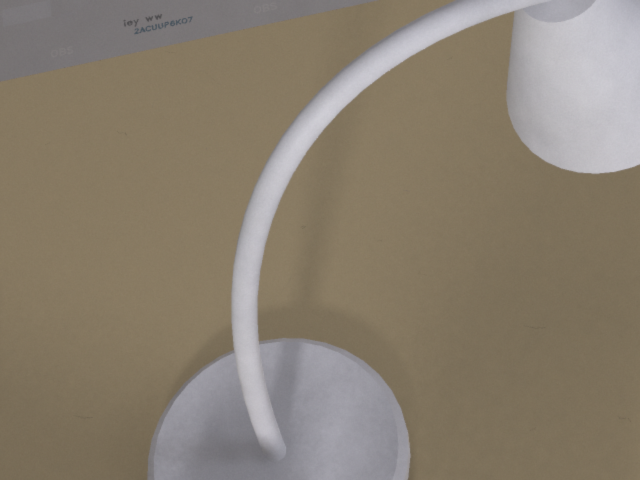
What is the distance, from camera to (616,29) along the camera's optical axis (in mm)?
730

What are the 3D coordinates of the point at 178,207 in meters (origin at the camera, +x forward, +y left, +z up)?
(1.043, 0.090, 0.021)

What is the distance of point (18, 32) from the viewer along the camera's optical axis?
2.372m

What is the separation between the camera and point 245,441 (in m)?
0.926

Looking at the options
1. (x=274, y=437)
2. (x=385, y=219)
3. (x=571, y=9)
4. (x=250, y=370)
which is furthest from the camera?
(x=385, y=219)

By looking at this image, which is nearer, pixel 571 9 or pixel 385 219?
pixel 571 9

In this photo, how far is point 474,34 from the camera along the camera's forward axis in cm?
107.6

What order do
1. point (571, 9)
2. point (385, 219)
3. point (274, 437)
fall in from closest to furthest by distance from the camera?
1. point (571, 9)
2. point (274, 437)
3. point (385, 219)

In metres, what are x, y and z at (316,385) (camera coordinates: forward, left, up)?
(0.937, 0.002, -0.083)

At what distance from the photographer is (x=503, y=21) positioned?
107.8 cm

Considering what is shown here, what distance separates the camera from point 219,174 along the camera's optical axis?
1.051 m

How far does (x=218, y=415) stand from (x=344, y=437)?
0.076m

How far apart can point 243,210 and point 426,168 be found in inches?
4.66

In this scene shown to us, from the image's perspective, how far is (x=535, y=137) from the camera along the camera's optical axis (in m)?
0.792

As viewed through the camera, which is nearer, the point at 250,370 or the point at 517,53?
the point at 517,53

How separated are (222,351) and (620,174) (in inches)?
10.45

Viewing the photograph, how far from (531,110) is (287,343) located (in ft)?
0.807

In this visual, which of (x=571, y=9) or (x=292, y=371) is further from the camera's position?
(x=292, y=371)

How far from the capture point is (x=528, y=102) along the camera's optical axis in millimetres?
777

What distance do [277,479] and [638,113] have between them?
0.299 metres

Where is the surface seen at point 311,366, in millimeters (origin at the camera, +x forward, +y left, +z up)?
(944, 5, -73)

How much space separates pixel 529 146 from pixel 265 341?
0.768 feet

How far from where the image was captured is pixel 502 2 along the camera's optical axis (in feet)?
2.328
